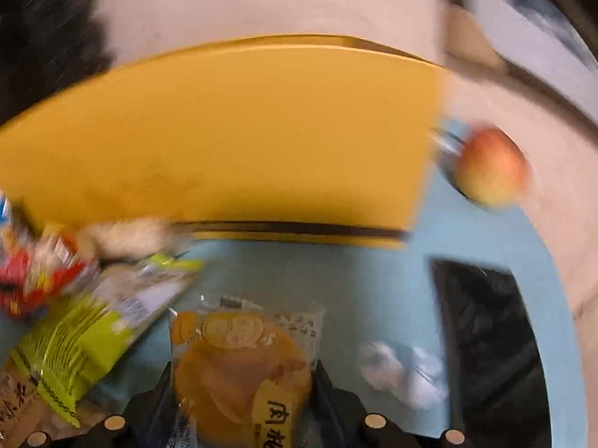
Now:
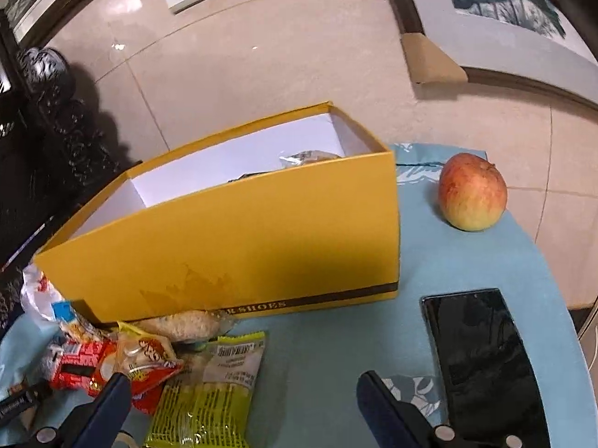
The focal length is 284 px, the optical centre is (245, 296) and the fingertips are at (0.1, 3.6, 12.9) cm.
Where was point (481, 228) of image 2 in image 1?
[494, 206]
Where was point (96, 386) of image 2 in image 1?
[15, 308]
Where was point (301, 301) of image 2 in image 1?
[289, 227]
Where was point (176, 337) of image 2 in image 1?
[115, 250]
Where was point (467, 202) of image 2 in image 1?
[490, 174]
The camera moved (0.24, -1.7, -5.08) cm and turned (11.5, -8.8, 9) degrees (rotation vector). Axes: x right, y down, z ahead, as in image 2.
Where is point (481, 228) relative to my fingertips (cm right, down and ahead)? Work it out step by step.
In image 1: (494, 206)
Lens distortion: too large to triangulate
Depth by eye: about 20.2 cm
Right of the camera: about 23.3 cm
Down from the camera: about -6.7 cm
Offset = (right, down, depth) - fingertips = (23.3, -6.7, 20.2) - (0.1, 3.6, 12.9) = (23.2, -10.3, 7.3) cm
Is that point where the fingertips would close? no
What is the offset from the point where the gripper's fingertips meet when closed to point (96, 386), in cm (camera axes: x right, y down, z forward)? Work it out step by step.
In image 1: (15, 308)
Lens distortion: too large to triangulate
Depth by eye: about 21.8 cm
Right of the camera: about -13.3 cm
Down from the camera: about 8.0 cm
Offset = (right, down, depth) - fingertips = (-13.3, 8.0, 21.8) - (0.1, 3.6, 12.9) = (-13.4, 4.4, 8.9) cm
Is that point where the fingertips would close? no
